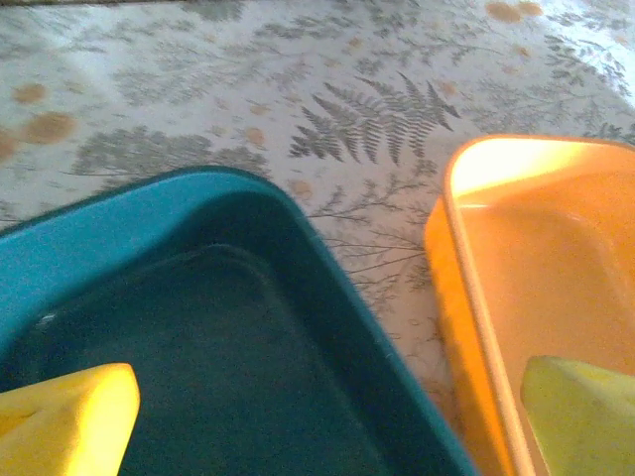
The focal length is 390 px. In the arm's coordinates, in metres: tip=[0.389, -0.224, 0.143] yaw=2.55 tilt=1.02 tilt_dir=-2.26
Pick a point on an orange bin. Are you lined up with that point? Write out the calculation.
Orange bin: at (536, 248)
Spot straight below the gripper: (291, 431)
Offset right in the image ≈ 0.167 m
Offset up in the image ≈ 0.116 m
Image right, in the arm's axes = (cos(yaw), sin(yaw)) = (cos(2.55), sin(2.55)) = (-0.830, 0.558)
Image up, in the arm's axes = (-sin(yaw), cos(yaw)) = (-0.558, -0.830)
Move = offset right × image right + offset up × image up = 0.167 × (-0.830, 0.558) + 0.116 × (-0.558, -0.830) = (-0.203, -0.003) m
Target = tip + move = (0.389, -0.224) + (-0.203, -0.003) = (0.186, -0.227) m
Length of the move = √((-0.203)² + (-0.003)²) = 0.203 m
Lined up (within 0.02 m)? 0.203 ≥ 0.02, so no
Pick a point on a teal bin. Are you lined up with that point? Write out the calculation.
Teal bin: at (149, 214)
Spot straight below the gripper: (291, 431)
Offset right in the image ≈ -0.077 m
Offset up in the image ≈ 0.090 m
Image right, in the arm's axes = (cos(yaw), sin(yaw)) = (cos(2.55), sin(2.55)) = (-0.830, 0.558)
Image up, in the arm's axes = (-sin(yaw), cos(yaw)) = (-0.558, -0.830)
Move = offset right × image right + offset up × image up = -0.077 × (-0.830, 0.558) + 0.090 × (-0.558, -0.830) = (0.014, -0.118) m
Target = tip + move = (0.389, -0.224) + (0.014, -0.118) = (0.403, -0.342) m
Length of the move = √(0.014² + (-0.118)²) = 0.119 m
Lined up (within 0.02 m)? 0.119 ≥ 0.02, so no
